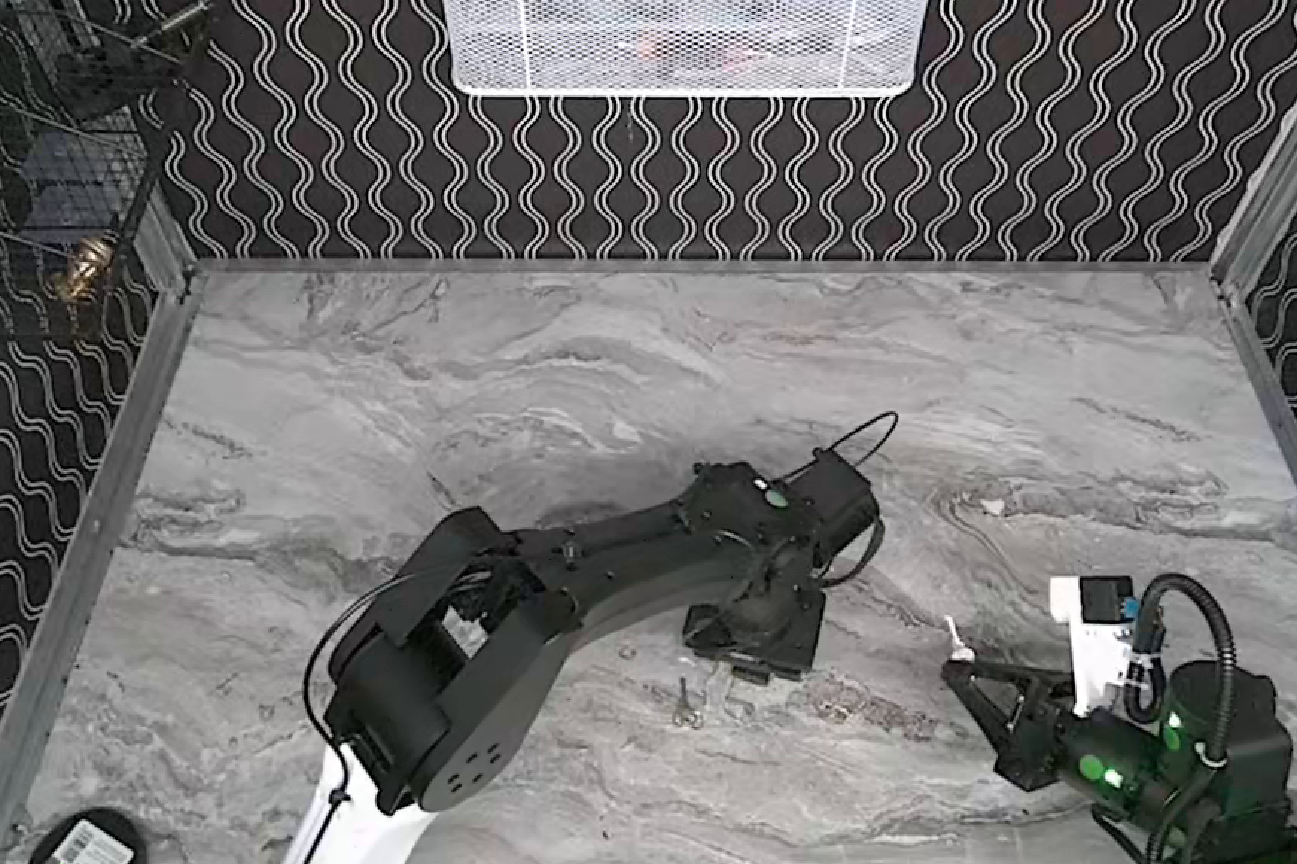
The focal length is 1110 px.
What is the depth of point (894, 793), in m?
0.874
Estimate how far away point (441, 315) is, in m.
1.196
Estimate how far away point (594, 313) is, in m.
1.194
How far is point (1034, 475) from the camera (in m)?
1.058
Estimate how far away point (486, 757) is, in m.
0.549
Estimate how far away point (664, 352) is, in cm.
115.9
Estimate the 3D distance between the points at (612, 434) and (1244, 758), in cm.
62.2
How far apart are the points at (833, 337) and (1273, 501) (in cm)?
44.2
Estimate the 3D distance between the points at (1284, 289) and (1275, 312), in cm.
2.5
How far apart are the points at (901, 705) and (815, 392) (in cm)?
33.6
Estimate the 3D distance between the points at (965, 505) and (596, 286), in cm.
45.3
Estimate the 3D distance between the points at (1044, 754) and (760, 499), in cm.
24.9
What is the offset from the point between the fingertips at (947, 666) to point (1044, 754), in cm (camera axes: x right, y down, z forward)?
3.7, 3.3, -9.4
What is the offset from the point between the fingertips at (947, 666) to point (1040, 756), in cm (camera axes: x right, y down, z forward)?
3.3, 3.3, -9.8
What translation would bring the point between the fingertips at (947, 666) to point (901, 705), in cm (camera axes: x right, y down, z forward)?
-1.0, 5.9, 10.6
